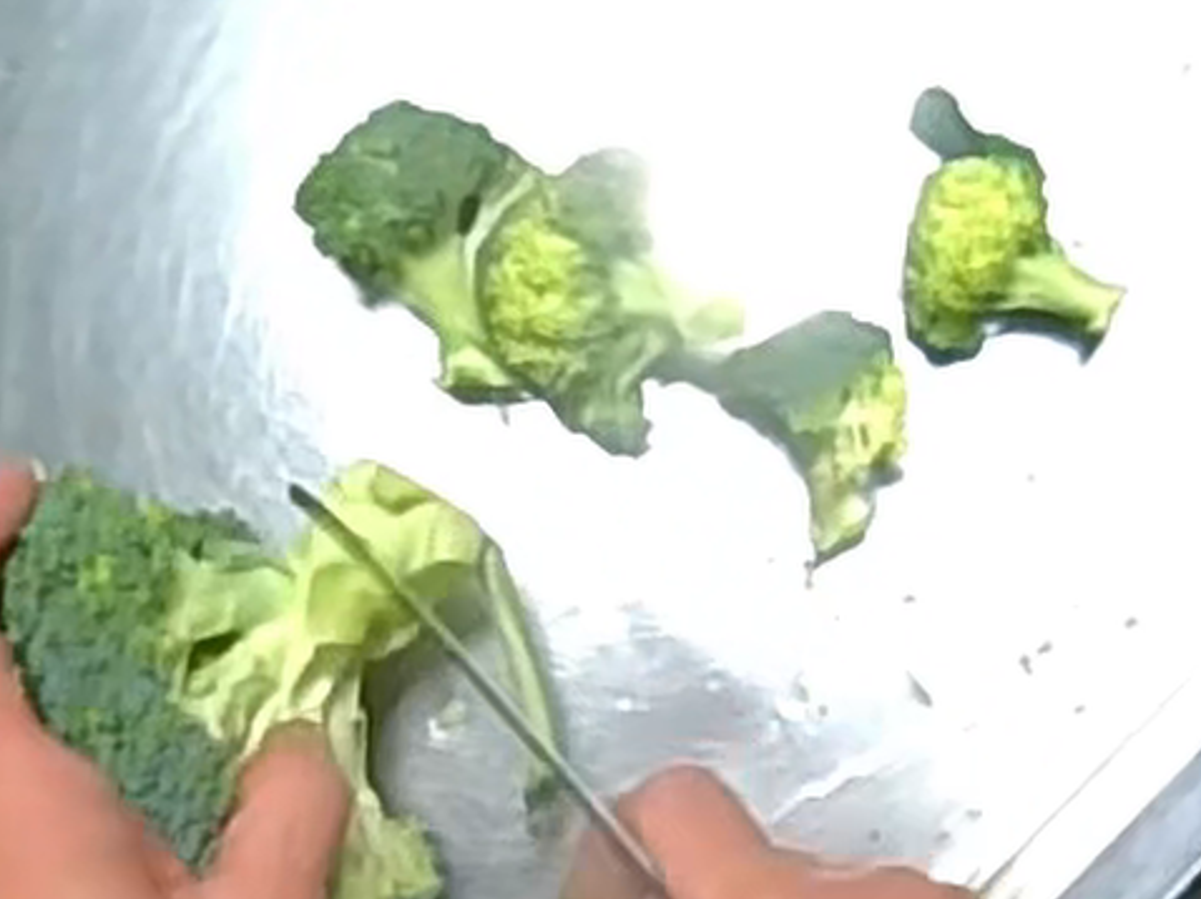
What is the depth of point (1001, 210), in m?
0.45
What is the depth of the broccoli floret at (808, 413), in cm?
46.1
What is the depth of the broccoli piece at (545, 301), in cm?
45.4
